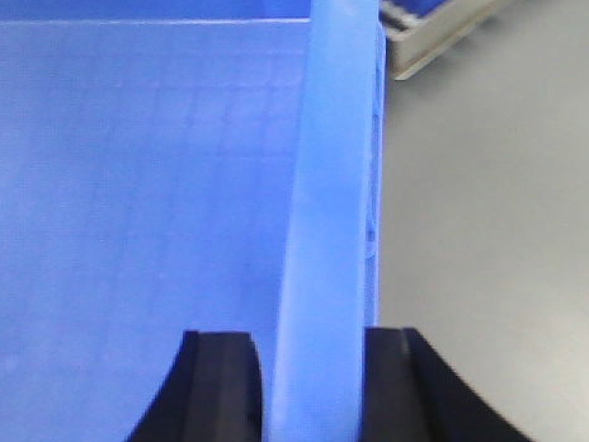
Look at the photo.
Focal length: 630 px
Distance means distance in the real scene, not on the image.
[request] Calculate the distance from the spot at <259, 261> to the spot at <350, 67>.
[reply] Approx. 0.240 meters.
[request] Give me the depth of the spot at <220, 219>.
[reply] Approx. 0.297 meters.
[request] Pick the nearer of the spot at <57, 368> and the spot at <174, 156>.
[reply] The spot at <57, 368>.
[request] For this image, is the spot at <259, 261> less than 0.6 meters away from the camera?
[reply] Yes.
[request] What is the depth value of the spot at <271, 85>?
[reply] Approx. 0.352 meters.
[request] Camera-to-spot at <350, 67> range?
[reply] Approx. 0.120 meters.
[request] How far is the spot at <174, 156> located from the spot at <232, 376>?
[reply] Approx. 0.227 meters.
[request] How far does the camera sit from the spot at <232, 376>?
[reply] Approx. 0.098 meters.
